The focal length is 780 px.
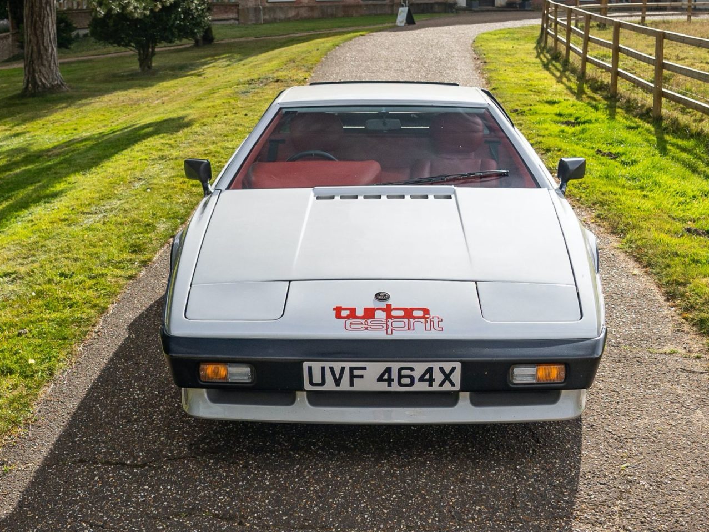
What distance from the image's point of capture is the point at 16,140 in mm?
13138

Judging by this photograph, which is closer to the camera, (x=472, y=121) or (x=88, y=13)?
(x=472, y=121)

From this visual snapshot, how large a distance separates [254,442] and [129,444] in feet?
1.77

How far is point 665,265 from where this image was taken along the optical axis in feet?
17.6

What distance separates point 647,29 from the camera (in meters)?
10.4

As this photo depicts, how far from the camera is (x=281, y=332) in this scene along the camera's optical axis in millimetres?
2915

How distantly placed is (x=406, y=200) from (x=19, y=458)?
207 centimetres

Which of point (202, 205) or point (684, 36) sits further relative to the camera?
point (684, 36)

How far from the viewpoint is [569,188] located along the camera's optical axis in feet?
24.4

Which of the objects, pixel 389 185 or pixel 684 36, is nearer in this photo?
pixel 389 185

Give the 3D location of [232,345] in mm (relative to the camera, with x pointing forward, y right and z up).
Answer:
(2914, -456, -295)

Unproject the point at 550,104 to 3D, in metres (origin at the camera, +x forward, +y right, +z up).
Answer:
(11.81, 2.96, 2.44)

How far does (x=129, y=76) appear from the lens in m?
21.5

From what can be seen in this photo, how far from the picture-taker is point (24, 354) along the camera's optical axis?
4.30m

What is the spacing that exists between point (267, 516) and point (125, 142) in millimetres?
9285

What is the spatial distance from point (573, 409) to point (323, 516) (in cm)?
104

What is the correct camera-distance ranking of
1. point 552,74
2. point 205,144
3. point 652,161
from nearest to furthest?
point 652,161
point 205,144
point 552,74

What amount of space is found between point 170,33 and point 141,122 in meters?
8.57

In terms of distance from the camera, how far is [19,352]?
4339 millimetres

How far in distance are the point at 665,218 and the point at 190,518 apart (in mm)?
4954

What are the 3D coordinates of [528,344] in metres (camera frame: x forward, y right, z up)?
(2.89, 0.64, -0.29)

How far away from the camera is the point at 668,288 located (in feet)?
16.4

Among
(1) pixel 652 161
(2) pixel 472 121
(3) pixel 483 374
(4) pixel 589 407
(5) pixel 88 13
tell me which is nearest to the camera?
(3) pixel 483 374
